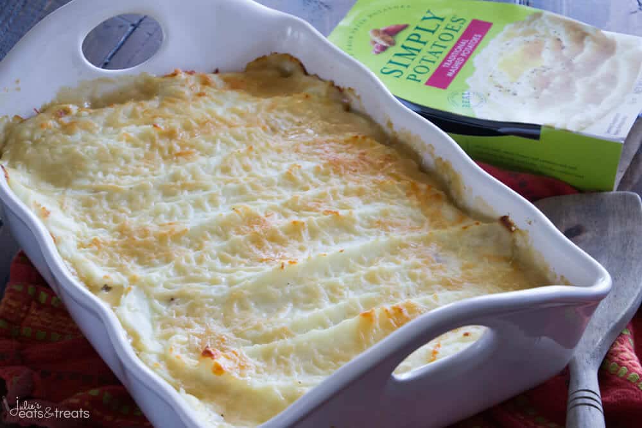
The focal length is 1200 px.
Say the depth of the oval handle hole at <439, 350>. 867 mm from the camera.
